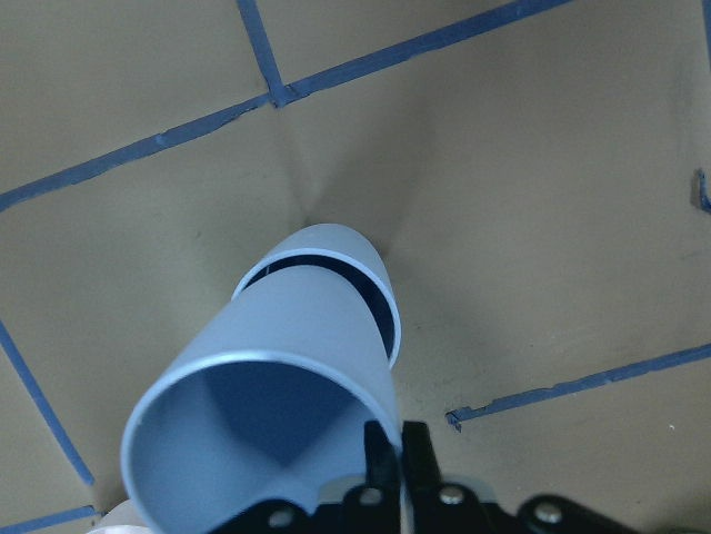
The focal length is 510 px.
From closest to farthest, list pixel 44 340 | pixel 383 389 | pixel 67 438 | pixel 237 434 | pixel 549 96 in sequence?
1. pixel 383 389
2. pixel 237 434
3. pixel 549 96
4. pixel 44 340
5. pixel 67 438

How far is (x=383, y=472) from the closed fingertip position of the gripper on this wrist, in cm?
3.6

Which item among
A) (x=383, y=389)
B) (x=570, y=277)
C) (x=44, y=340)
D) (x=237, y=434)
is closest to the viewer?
(x=383, y=389)

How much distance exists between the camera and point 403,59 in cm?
29.1

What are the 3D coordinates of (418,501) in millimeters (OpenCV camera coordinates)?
(13, 53, 115)

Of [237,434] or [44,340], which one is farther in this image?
[44,340]

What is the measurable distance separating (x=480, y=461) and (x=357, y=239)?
194mm

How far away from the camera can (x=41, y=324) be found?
0.355 meters

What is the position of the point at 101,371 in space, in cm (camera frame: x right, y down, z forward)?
(-18.5, 7.6, 36.3)

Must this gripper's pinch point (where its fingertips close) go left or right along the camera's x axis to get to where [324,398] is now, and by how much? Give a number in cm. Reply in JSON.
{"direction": "left", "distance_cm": 2.6}

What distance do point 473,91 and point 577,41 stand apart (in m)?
0.061

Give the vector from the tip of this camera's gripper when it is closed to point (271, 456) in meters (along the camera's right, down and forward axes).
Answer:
(-0.044, 0.011, 0.030)

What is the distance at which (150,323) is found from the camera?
35.0cm

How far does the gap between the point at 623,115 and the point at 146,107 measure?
279 millimetres

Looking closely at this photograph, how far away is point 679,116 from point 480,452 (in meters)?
0.251

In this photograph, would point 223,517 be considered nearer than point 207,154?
Yes

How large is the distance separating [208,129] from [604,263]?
0.257 metres

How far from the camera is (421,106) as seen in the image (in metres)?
0.298

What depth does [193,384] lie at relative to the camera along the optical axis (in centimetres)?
17.6

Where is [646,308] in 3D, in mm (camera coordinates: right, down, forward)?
(182, 29, 328)

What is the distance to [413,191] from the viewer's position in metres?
0.313

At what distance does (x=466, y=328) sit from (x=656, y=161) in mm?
151

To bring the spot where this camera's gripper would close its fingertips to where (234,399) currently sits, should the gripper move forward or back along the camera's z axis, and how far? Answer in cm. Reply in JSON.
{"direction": "forward", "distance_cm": 3.5}

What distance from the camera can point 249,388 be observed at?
20.5 centimetres

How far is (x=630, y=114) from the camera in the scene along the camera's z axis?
0.294m

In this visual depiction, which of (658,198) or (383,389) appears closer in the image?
(383,389)

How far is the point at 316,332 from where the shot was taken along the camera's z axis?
0.492 feet
